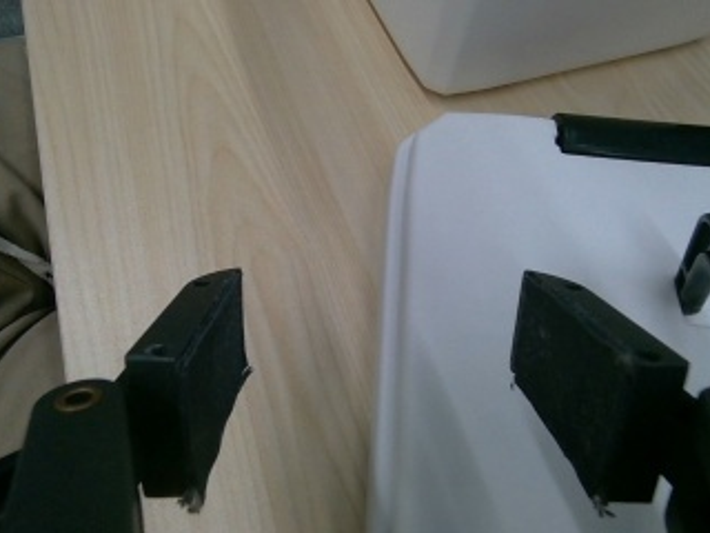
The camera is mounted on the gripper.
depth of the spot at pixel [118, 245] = 171 mm
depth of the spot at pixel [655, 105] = 222 mm
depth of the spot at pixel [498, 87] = 219 mm
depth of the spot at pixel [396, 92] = 214 mm
